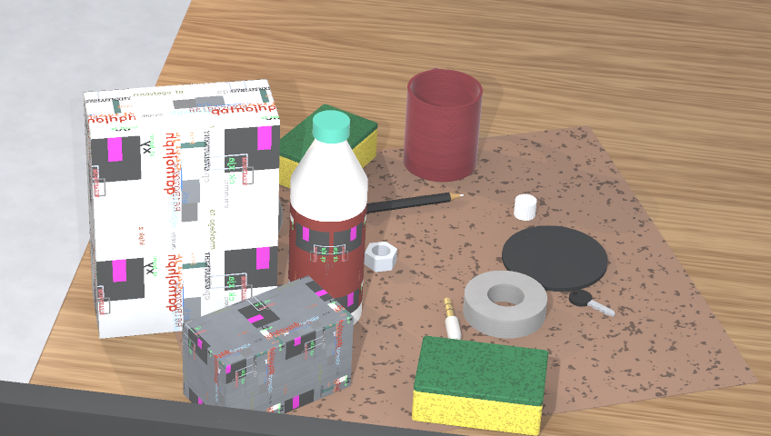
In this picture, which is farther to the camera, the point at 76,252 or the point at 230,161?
the point at 76,252

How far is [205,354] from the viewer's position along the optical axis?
1.596 metres

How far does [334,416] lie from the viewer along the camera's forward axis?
64.69 inches

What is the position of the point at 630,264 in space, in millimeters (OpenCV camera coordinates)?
(219, 42, 1831)

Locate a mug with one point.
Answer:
(442, 124)

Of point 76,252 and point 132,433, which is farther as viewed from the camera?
point 76,252

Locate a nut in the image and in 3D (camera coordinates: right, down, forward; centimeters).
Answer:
(380, 256), at (-0.4, 3.4, 180.1)

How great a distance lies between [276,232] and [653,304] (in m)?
0.344

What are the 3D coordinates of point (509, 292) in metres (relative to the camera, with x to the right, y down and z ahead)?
(0.107, 0.065, 1.772)

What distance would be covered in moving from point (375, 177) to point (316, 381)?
1.088 ft

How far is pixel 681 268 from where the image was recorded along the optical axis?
72.05 inches

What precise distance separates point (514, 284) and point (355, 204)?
182mm

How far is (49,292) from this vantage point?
119.90 inches

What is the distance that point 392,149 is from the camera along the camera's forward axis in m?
1.968

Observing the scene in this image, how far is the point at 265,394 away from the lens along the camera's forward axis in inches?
63.64

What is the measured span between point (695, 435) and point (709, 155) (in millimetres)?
419

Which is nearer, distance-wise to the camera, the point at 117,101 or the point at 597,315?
the point at 117,101

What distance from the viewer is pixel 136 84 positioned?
3.538 metres

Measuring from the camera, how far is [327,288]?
1704 millimetres
